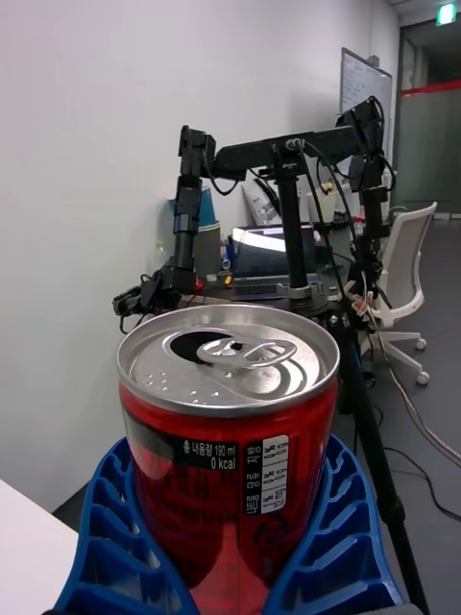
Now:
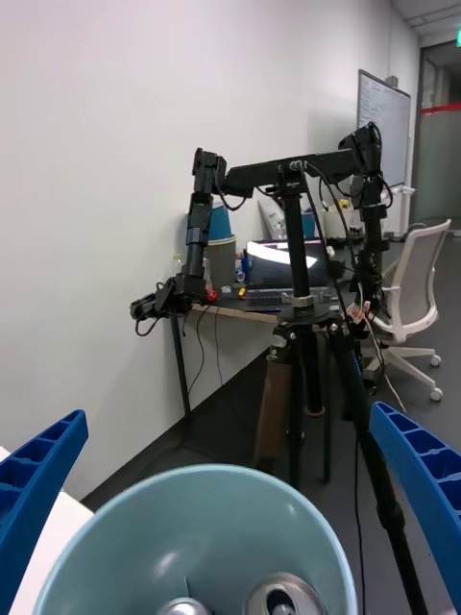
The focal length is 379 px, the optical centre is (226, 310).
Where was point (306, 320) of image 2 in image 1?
[304, 312]
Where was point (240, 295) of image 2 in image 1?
[226, 283]
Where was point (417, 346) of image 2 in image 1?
[402, 330]
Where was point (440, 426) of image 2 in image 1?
[427, 409]
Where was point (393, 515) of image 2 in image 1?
[394, 510]
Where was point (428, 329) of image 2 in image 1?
[414, 313]
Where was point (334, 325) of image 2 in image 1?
[334, 317]
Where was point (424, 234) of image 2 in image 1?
[410, 218]
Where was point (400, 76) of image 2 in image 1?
[380, 56]
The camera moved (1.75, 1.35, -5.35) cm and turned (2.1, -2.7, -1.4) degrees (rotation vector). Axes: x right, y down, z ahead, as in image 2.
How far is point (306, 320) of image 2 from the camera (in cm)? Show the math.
Match in image 1: (304, 312)
Lens distortion: small
Without the rotation = (304, 312) rotated by (-2.1, 2.7, 1.4) degrees = (323, 328)
Shift in x = 323 - 306 = 17 px
Pixels from centre = 323 - 226 = 97 px
Depth = (focal length * move right - pixels from centre * move ahead) / shift = (379 * 1.75 - 97 * (-5.35)) / 17 = (663.25 - (-518.95)) / 17 = 1182.2 / 17 = 69.5 cm
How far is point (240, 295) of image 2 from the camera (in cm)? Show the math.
Match in image 1: (226, 283)
Lens distortion: small
Without the rotation = (226, 283) rotated by (-2.1, 2.7, 1.4) degrees = (244, 297)
Shift in x = 244 - 240 = 4 px, too small to triangulate
Depth by eye ≈ 169.3 cm
